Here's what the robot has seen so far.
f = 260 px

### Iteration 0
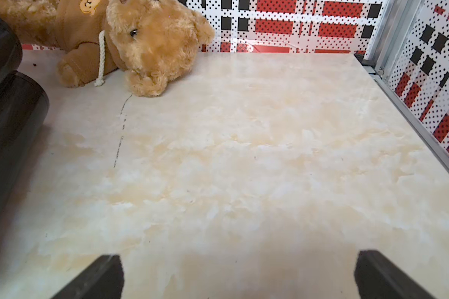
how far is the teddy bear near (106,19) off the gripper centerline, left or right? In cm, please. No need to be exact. That's 17 cm left.

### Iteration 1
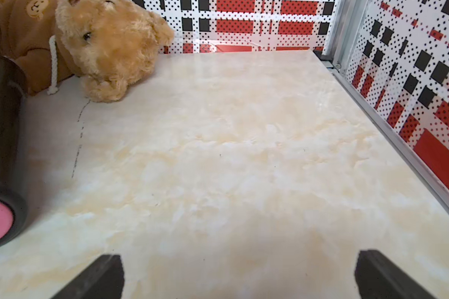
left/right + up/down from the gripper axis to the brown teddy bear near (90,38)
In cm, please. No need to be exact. Translate 18 cm left and 4 cm up.
